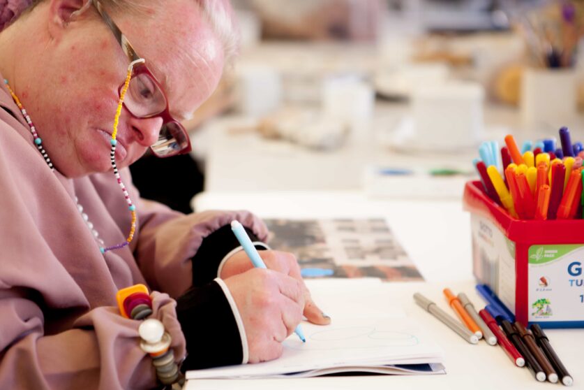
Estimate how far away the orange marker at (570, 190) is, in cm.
102.2
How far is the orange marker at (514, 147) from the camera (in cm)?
114.7
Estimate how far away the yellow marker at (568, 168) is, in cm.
103.4
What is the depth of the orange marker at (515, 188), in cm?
105.3
